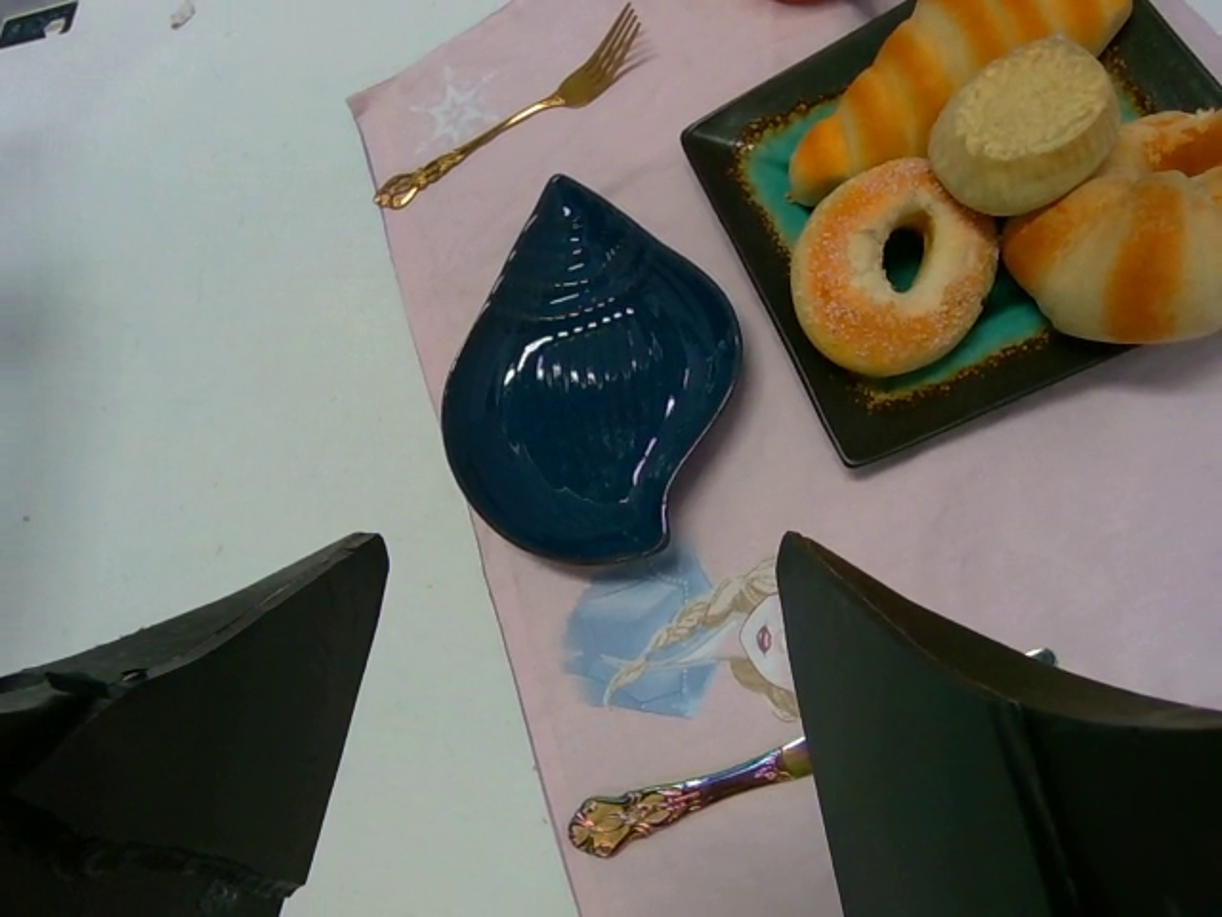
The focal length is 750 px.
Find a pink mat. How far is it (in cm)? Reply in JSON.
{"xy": [1184, 554], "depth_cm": 29.3}
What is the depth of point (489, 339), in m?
0.40
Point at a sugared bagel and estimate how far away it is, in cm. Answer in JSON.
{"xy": [894, 268], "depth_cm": 34.3}
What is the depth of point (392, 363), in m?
0.46
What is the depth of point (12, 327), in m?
0.61
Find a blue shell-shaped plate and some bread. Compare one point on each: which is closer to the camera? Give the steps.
Blue shell-shaped plate: pixel (592, 373), depth ≈ 38.1 cm
Bread: pixel (1032, 125), depth ≈ 28.0 cm
Comparison: 28.0 < 38.1
Answer: bread
